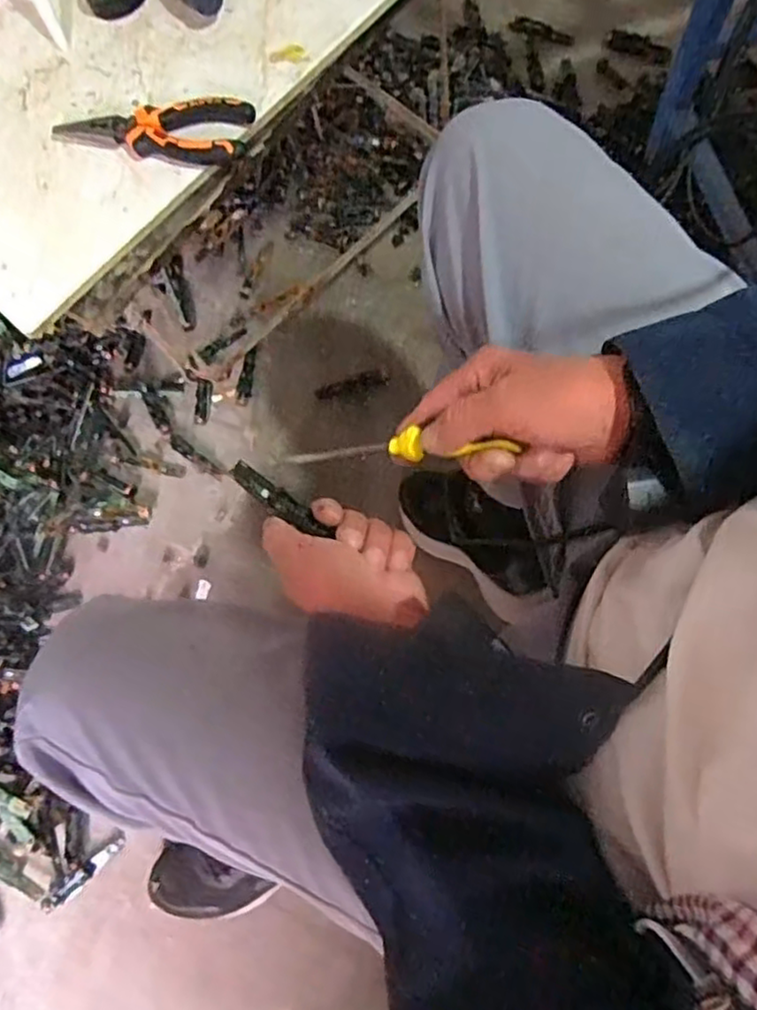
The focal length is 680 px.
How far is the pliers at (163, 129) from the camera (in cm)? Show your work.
Edge pixels: (54, 126), (250, 126)
Real size parallel to the image plane ≈ 15.4 cm
Size in pixels = 250 - 54 = 196 px
Depth = focal length · real size / size in pixels = 680 · 15.4 / 196 = 53.4 cm
